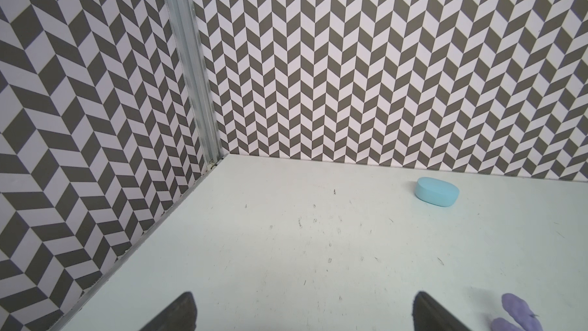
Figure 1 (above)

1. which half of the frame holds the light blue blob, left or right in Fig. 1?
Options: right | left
right
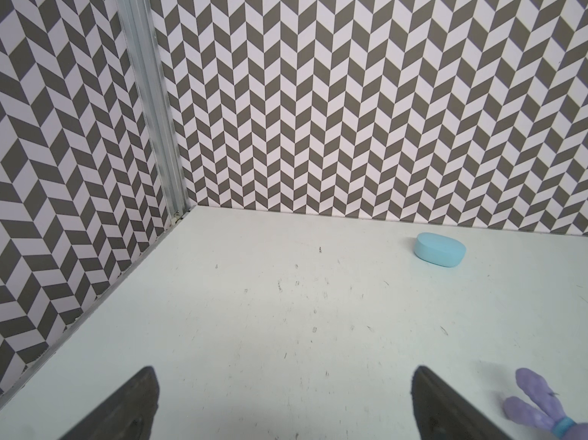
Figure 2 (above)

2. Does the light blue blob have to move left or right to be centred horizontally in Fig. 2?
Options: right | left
left
